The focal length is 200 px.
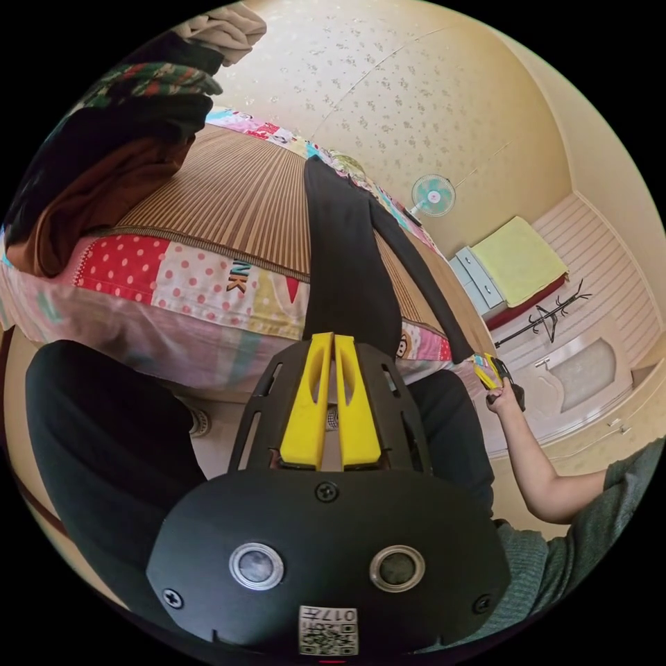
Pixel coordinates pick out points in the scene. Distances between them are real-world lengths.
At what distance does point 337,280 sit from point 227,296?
24.4 centimetres

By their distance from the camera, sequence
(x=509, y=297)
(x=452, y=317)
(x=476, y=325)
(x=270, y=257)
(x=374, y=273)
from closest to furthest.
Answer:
(x=270, y=257), (x=374, y=273), (x=452, y=317), (x=476, y=325), (x=509, y=297)

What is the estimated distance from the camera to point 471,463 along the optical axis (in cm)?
40.7

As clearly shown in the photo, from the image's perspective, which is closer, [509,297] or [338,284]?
[338,284]

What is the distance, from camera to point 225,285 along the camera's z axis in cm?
28.5

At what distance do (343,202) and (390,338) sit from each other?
647mm

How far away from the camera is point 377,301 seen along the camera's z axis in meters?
0.51

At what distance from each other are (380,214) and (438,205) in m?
1.46

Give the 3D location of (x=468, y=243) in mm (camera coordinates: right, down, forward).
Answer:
(2307, -1709, 2727)

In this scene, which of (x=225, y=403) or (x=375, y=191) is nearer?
(x=225, y=403)

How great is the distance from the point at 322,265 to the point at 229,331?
0.797 ft

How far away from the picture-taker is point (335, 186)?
2.592ft

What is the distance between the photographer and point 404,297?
2.094ft

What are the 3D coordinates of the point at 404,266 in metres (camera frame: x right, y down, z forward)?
(0.309, -0.337, 0.827)

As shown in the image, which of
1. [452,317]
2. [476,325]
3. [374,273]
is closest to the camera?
[374,273]

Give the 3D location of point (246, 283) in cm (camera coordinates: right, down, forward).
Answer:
(-15.3, -9.7, 30.3)

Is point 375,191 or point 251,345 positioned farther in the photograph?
point 375,191

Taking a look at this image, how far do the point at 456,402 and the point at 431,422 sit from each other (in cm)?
12.0

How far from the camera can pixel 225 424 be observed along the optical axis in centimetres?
89.6

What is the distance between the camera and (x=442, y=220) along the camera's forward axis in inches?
93.26

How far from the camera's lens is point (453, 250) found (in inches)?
113.72

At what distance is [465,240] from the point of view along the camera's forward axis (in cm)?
267.9

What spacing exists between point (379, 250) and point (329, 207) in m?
0.27
